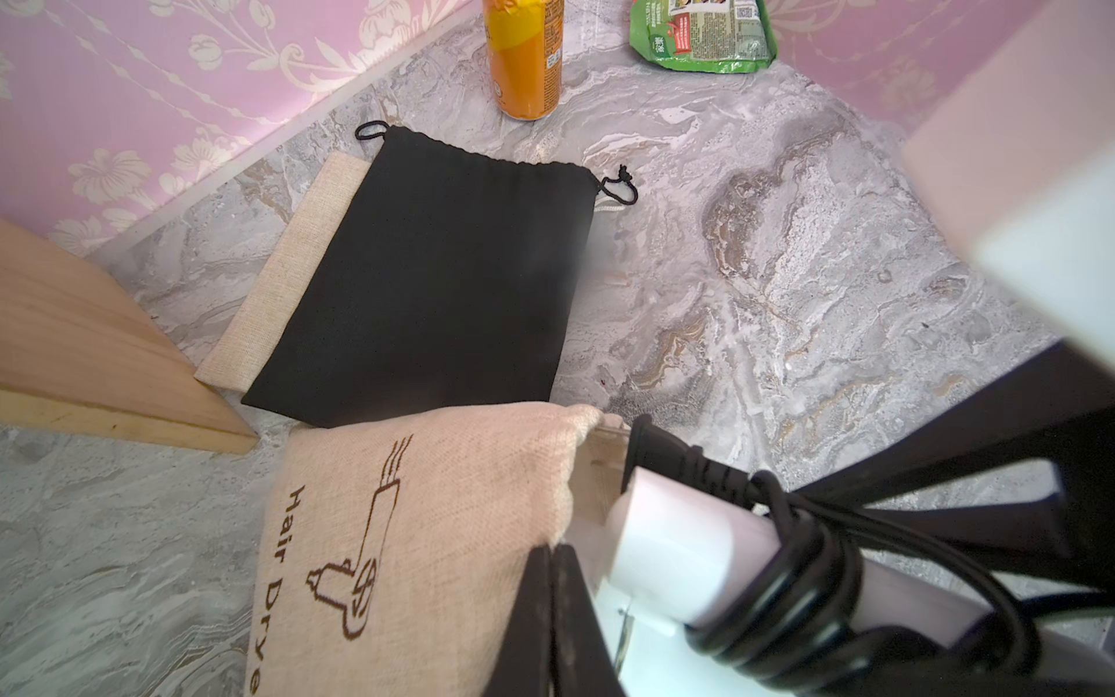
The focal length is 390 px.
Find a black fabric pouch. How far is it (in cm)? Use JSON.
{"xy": [431, 315], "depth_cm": 29.5}
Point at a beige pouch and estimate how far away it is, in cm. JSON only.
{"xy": [230, 369], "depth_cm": 28.6}
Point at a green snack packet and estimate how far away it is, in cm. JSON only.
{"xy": [687, 35], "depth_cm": 40.9}
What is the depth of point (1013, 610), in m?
0.085
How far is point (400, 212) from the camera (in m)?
0.323
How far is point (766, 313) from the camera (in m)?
0.323
